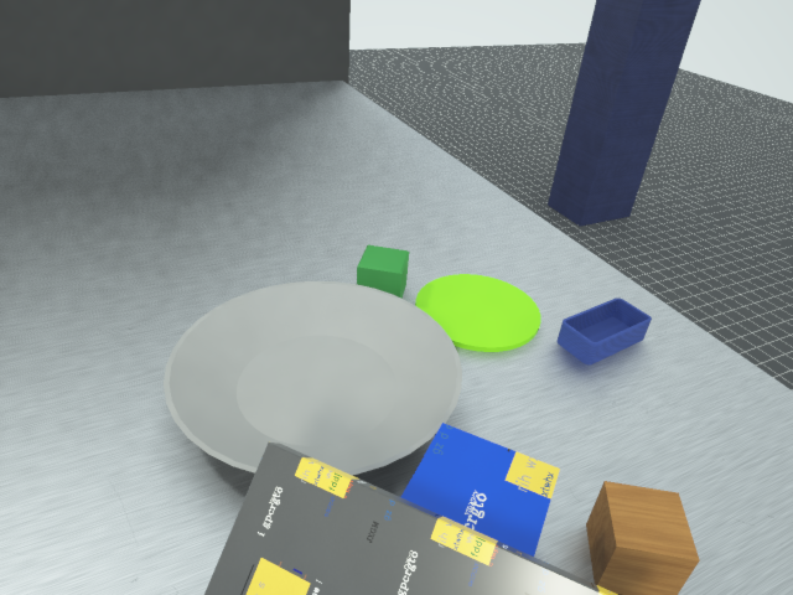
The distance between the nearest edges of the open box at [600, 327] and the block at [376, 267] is 0.12 meters.
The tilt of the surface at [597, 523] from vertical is 0°.
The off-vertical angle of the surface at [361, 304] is 57°.
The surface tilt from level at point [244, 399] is 0°.
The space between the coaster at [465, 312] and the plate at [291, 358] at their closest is 0.02 meters.
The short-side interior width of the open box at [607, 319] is 0.03 meters.
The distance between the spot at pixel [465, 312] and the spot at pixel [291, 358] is 0.13 meters.
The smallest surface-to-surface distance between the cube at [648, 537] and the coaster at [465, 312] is 0.14 meters.
